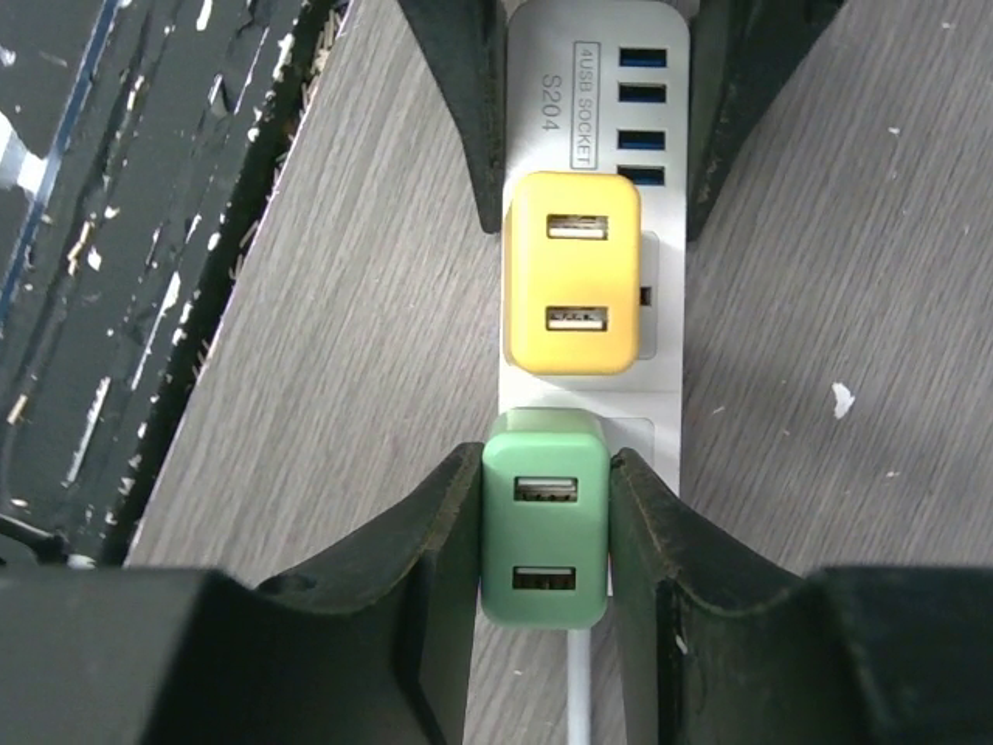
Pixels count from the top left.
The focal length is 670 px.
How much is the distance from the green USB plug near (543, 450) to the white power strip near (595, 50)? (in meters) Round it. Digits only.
0.11
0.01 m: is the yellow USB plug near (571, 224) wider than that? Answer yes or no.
Yes.
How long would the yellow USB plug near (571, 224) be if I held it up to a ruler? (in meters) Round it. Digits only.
0.04
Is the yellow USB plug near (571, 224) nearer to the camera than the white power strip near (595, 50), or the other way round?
yellow USB plug
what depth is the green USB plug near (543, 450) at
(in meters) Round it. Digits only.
0.13
